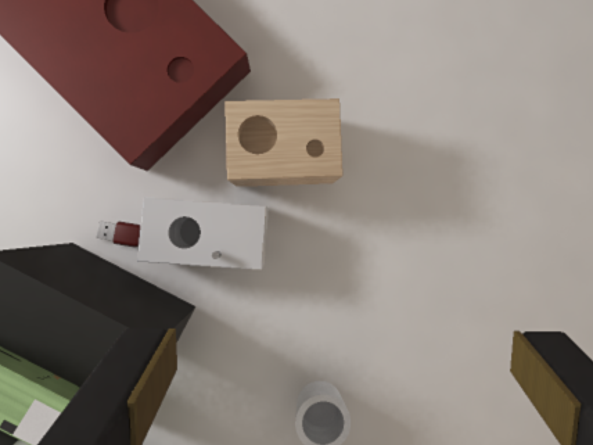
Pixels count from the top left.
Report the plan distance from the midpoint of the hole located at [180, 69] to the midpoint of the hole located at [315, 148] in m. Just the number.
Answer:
0.102
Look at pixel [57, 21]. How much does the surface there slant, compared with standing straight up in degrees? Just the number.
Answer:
90
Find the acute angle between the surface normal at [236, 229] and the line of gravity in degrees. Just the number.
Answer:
0
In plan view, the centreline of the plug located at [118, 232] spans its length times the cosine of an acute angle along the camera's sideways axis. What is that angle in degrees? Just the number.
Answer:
10
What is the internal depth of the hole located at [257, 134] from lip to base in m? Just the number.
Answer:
0.015
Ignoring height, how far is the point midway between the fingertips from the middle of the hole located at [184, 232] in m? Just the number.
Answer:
0.085
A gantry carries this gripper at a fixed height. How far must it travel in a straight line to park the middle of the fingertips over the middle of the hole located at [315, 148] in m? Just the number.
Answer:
0.081
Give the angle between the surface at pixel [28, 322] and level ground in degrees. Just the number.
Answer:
0
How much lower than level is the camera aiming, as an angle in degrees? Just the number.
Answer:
89
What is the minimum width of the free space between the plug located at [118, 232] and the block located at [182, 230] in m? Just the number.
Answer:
0.007
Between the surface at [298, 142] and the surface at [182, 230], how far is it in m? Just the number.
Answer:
0.111
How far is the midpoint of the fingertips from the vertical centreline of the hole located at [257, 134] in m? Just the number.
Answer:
0.095
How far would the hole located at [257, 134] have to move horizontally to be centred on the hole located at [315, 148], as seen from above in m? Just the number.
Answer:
0.036
